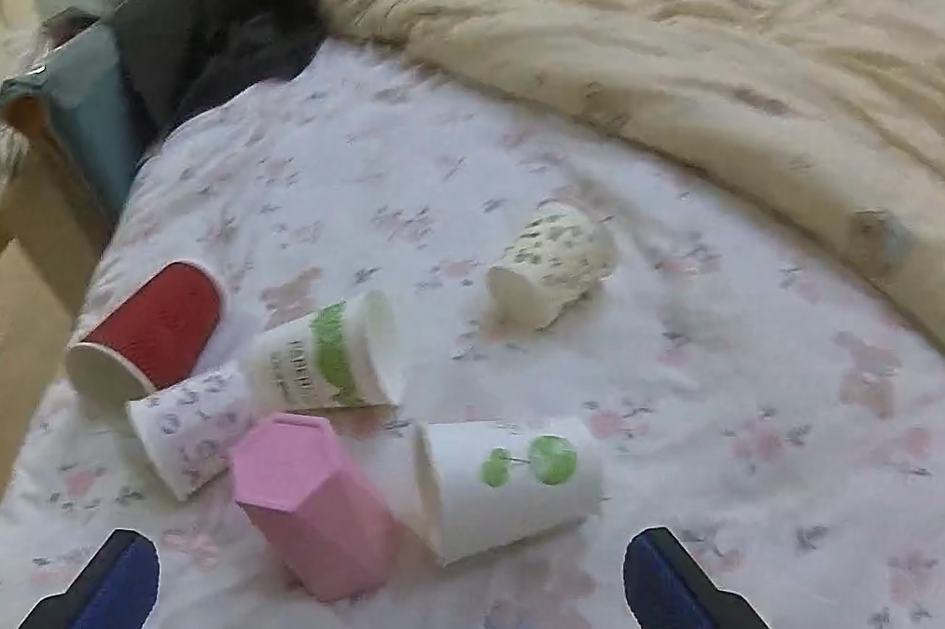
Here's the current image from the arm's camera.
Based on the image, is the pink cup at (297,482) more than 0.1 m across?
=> no
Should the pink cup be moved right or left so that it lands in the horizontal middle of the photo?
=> right
